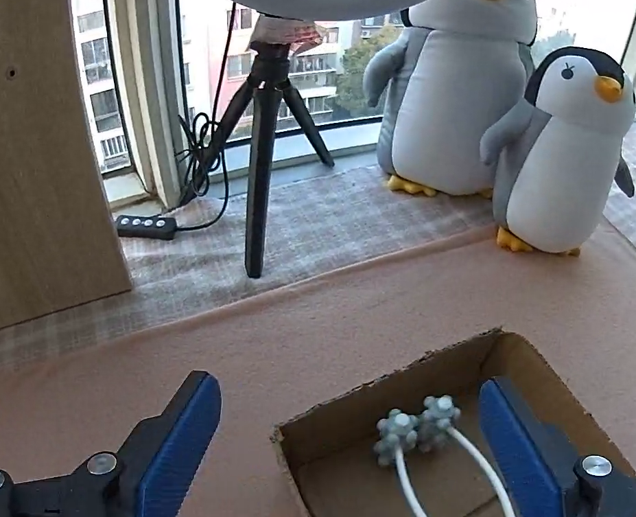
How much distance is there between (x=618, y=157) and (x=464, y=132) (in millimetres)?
158

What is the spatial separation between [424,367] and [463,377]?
0.050m

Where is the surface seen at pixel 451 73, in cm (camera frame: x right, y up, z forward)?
(12.7, 18.1, 36.9)

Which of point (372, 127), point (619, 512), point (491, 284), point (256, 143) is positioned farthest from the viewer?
point (372, 127)

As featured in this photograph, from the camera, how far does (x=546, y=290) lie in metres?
0.357

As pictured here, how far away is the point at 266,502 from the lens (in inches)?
8.94

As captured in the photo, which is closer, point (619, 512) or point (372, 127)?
point (619, 512)

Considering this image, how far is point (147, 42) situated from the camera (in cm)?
31.1

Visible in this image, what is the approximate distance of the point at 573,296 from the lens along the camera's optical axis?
0.352 metres

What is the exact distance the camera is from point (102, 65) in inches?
13.97

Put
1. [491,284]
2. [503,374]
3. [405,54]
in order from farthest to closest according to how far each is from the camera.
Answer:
[405,54]
[491,284]
[503,374]

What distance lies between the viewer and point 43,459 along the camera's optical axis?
0.229 m

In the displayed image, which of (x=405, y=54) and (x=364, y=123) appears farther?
(x=364, y=123)

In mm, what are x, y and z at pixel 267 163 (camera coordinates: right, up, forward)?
(-42, 78, 342)

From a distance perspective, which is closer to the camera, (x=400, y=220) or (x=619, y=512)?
(x=619, y=512)

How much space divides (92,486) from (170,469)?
1.9cm

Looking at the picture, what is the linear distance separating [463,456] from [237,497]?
0.147 metres

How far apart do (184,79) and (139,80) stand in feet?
0.185

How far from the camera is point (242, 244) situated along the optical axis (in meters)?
0.393

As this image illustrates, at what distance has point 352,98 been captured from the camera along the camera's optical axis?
1.645 ft

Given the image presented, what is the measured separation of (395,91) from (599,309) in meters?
0.307

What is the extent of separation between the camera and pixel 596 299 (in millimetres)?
349

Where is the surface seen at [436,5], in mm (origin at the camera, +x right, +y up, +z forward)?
(109, 242, 341)
